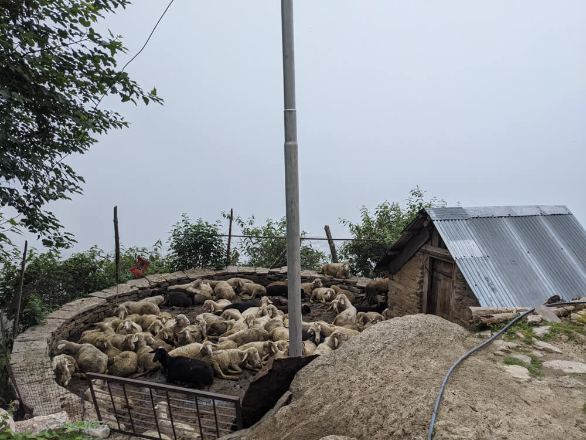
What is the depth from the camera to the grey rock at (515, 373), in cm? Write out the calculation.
Opposite edges: (504, 365), (530, 378)
Actual size parallel to the image plane ≈ 33.5 cm
Size in pixels = √((530 - 504)² + (378 - 365)²) = 29 px
Focal length ≈ 400 px
Depth = focal length × actual size / size in pixels = 400 × 33.5 / 29 = 462.1 cm
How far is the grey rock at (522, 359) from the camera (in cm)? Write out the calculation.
Opposite edges: (511, 354), (531, 363)
Actual size parallel to the image plane ≈ 26.3 cm
Size in pixels = √((531 - 511)² + (363 - 354)²) = 22 px
Depth = focal length × actual size / size in pixels = 400 × 26.3 / 22 = 478.2 cm
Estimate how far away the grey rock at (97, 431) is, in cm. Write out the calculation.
Opposite edges: (87, 433), (110, 433)
Actual size parallel to the image plane ≈ 32.2 cm
Size in pixels = 110 - 87 = 23 px
Depth = focal length × actual size / size in pixels = 400 × 32.2 / 23 = 560.0 cm
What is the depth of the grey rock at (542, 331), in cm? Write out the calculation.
Opposite edges: (532, 332), (550, 330)
Actual size parallel to the image plane ≈ 26.1 cm
Size in pixels = √((550 - 532)² + (332 - 330)²) = 18 px
Depth = focal length × actual size / size in pixels = 400 × 26.1 / 18 = 580.0 cm
